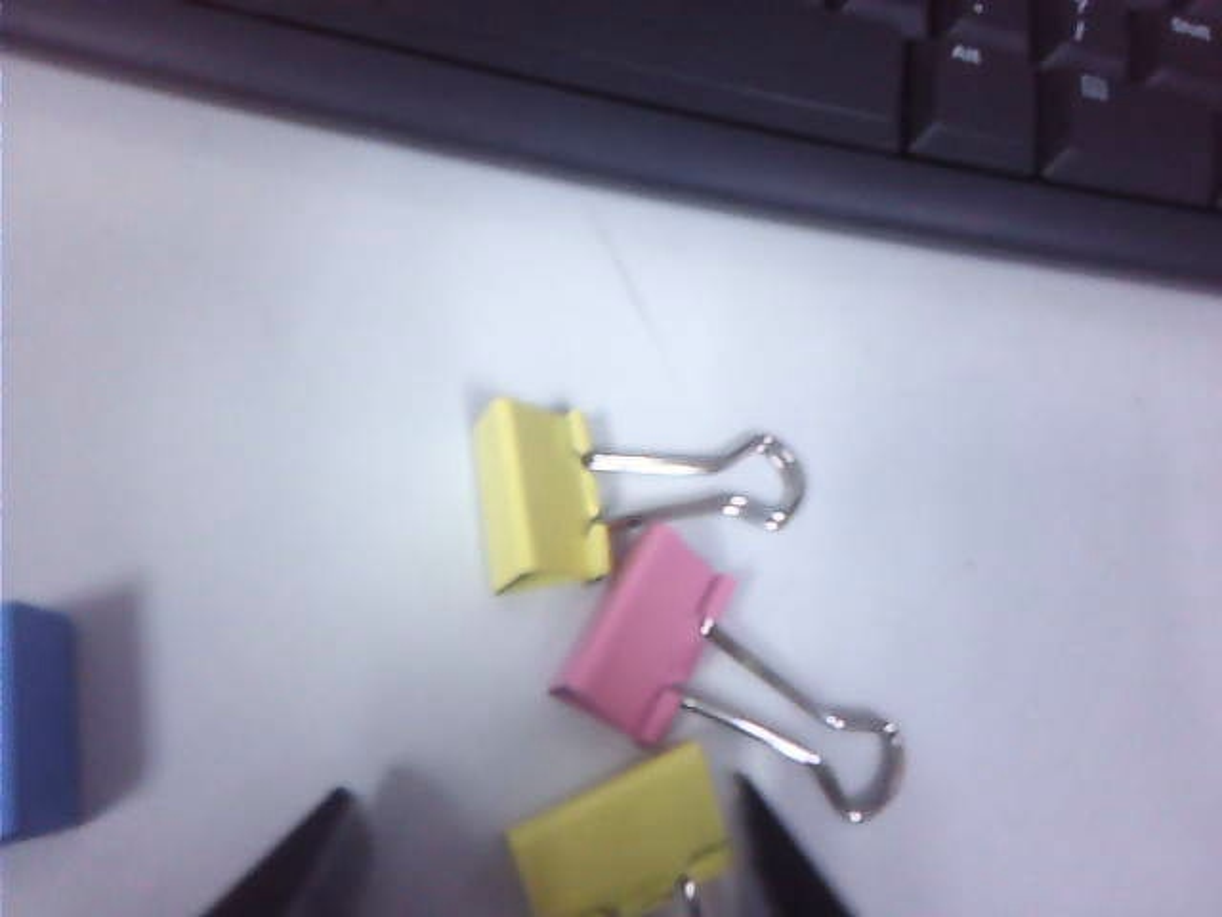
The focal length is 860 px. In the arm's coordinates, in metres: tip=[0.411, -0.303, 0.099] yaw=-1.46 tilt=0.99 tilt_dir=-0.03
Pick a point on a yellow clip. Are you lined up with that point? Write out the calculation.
Yellow clip: pixel (613, 849)
Spot straight below the gripper: (534, 813)
Offset right in the image ≈ 0.010 m
Offset up in the image ≈ -0.004 m
Image right, in the arm's axes = (cos(yaw), sin(yaw)) = (cos(-1.46), sin(-1.46)) = (0.111, -0.994)
Image up, in the arm's axes = (-sin(yaw), cos(yaw)) = (0.994, 0.111)
Move = offset right × image right + offset up × image up = 0.010 × (0.111, -0.994) + (-0.004) × (0.994, 0.111) = (-0.003, -0.010) m
Target = tip + move = (0.411, -0.303) + (-0.003, -0.010) = (0.408, -0.313) m
Length of the move = √((-0.003)² + (-0.010)²) = 0.010 m
Lined up (within 0.02 m)? 0.010 < 0.02, so yes
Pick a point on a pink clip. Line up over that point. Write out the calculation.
Pink clip: pixel (625, 673)
Spot straight below the gripper: (534, 813)
Offset right in the image ≈ 0.010 m
Offset up in the image ≈ 0.016 m
Image right, in the arm's axes = (cos(yaw), sin(yaw)) = (cos(-1.46), sin(-1.46)) = (0.111, -0.994)
Image up, in the arm's axes = (-sin(yaw), cos(yaw)) = (0.994, 0.111)
Move = offset right × image right + offset up × image up = 0.010 × (0.111, -0.994) + 0.016 × (0.994, 0.111) = (0.017, -0.008) m
Target = tip + move = (0.411, -0.303) + (0.017, -0.008) = (0.428, -0.311) m
Length of the move = √(0.017² + (-0.008)²) = 0.019 m
Lined up to begin with (within 0.02 m)? 0.019 < 0.02, so yes
